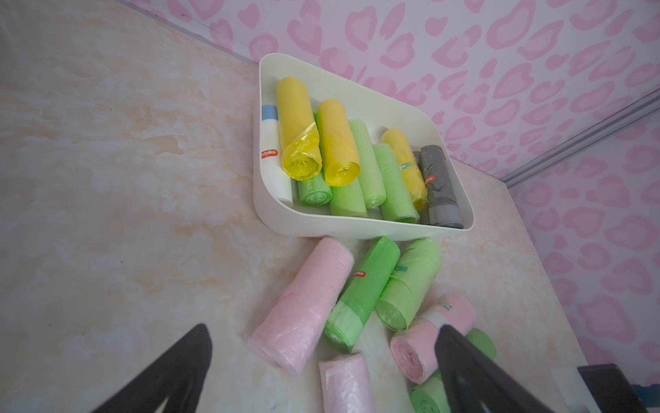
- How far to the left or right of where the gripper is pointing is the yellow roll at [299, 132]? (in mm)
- Left 29 millimetres
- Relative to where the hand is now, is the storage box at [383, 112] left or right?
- Right
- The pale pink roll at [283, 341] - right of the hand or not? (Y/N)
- N
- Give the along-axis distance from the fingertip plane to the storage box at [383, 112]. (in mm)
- 426 millimetres
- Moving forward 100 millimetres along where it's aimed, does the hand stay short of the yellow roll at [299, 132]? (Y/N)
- Y
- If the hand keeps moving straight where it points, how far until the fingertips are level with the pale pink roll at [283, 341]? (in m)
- 0.070 metres
